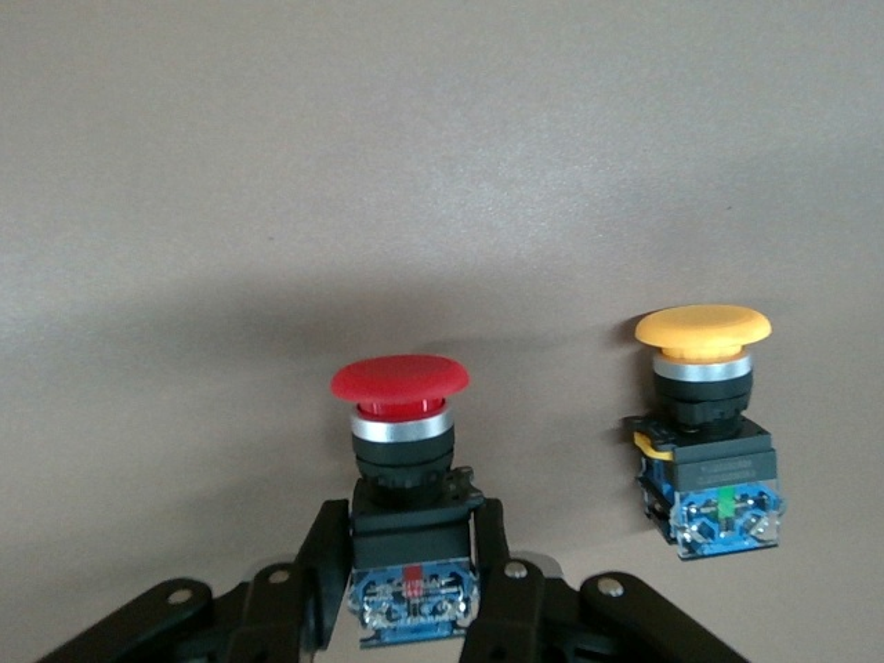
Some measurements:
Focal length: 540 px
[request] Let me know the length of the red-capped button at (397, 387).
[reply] 0.037 m
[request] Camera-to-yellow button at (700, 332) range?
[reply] 0.157 m
